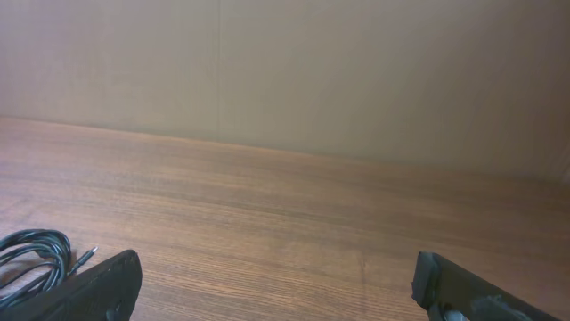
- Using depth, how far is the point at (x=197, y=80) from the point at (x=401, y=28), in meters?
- Approx. 0.414 m
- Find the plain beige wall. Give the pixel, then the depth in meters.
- (x=285, y=71), 0.582 m
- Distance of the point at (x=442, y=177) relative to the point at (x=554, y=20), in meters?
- Approx. 0.320 m
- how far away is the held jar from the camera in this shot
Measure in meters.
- This photo doesn't show any held jar.
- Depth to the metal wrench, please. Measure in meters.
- The camera can't see the metal wrench from here.
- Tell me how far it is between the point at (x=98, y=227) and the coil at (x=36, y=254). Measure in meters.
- Approx. 0.065 m
